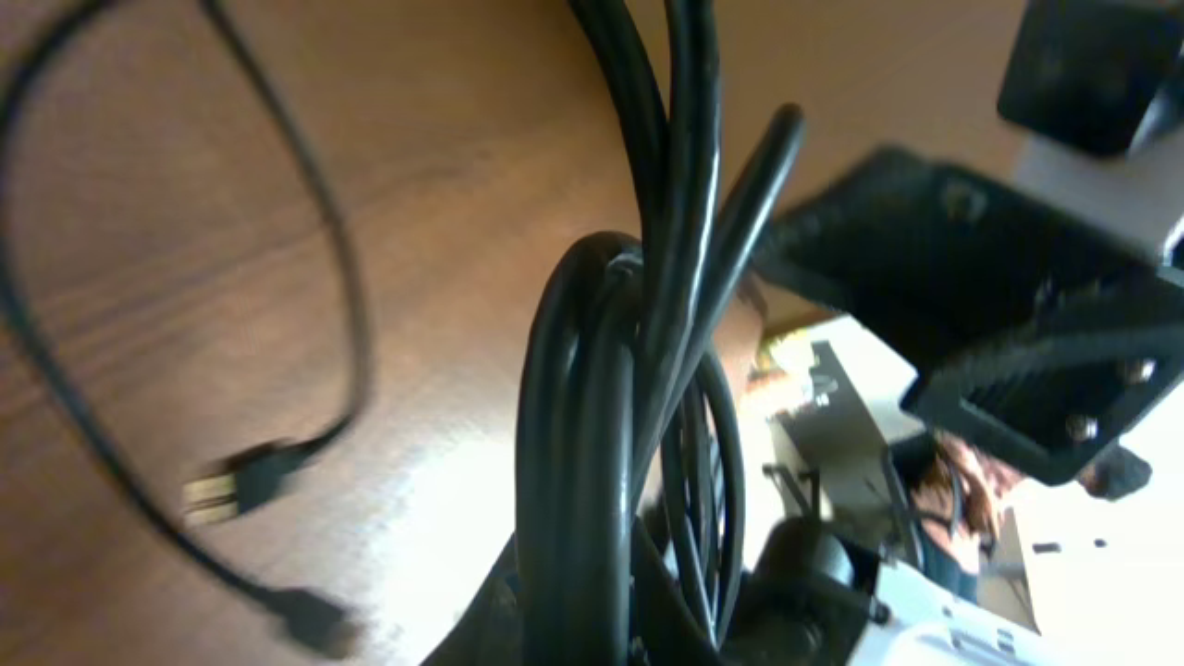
Input: Estimate depth: the plug at (245, 481). Give it in millimetres.
Output: That's 278 mm.
Input: Edge to edge, how wide is the plug at (245, 481)? Give it in millimetres.
Output: I'd estimate 25 mm.
